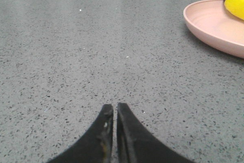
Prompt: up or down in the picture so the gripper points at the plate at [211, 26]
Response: Up.

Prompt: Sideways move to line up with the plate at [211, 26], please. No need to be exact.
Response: Right by 6 in.

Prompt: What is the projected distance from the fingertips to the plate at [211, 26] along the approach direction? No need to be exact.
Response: 9 in.

